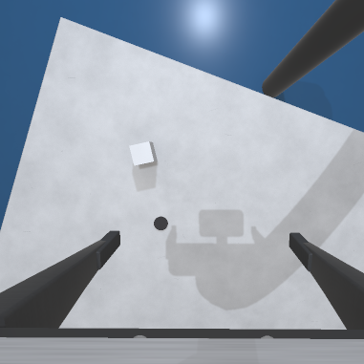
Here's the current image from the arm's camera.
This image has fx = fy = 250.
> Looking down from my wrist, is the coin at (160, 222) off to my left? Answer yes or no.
Yes.
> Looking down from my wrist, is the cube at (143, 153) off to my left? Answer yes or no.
Yes.
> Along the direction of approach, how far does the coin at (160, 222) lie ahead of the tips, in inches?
Roughly 9.4 inches.
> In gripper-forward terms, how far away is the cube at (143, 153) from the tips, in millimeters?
Roughly 217 millimeters.
